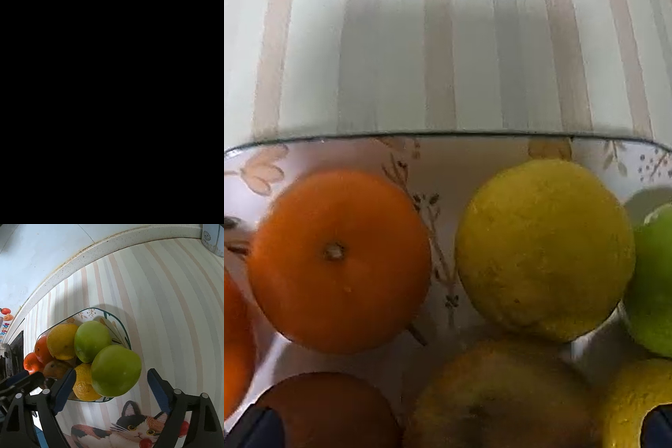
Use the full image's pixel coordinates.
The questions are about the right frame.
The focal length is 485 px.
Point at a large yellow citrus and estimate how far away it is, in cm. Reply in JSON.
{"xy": [544, 248], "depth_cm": 14.1}
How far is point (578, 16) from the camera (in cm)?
22.3
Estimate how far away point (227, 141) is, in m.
0.193
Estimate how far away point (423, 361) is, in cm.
19.0
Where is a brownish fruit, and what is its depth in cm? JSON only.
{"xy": [498, 435], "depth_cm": 12.7}
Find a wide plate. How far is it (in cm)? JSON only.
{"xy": [268, 166], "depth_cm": 17.4}
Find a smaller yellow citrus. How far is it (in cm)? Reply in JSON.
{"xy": [624, 438], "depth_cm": 15.1}
